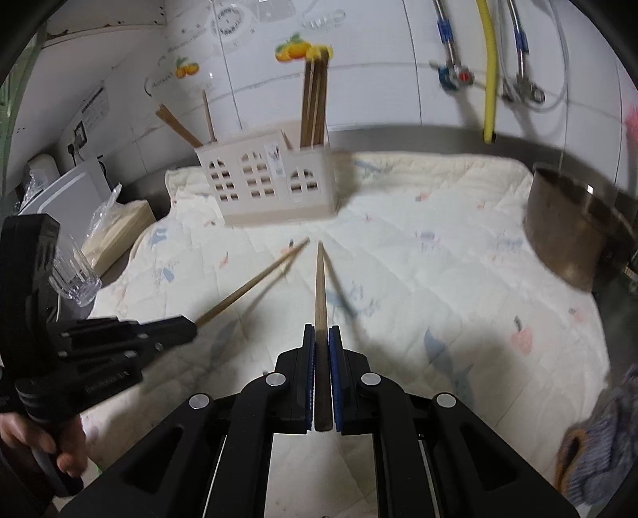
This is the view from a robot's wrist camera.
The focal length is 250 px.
Q1. What depth would a depth sensor at the camera report for point (335, 74)?
[a] 31.1 cm
[b] 45.8 cm
[c] 21.1 cm
[d] 14.3 cm
A1. a

Q2. Q: distance between point (502, 172) and point (465, 112)?
[a] 22.3 cm
[b] 6.4 cm
[c] 41.7 cm
[d] 12.0 cm
A2. d

Q3. distance camera point (502, 172)
[a] 14.3 cm
[b] 30.7 cm
A3. b

Q4. For this image, determine the depth of point (273, 293).
[a] 25.0 cm
[b] 41.6 cm
A4. a

